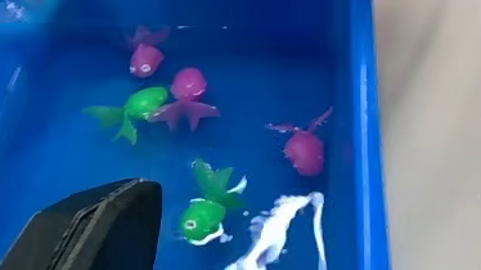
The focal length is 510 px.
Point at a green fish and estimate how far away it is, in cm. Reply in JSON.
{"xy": [202, 219], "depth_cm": 20.2}
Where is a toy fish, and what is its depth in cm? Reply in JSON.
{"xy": [188, 89], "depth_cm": 24.0}
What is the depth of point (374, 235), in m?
0.153
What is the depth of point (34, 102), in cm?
23.7
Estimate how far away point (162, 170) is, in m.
0.223
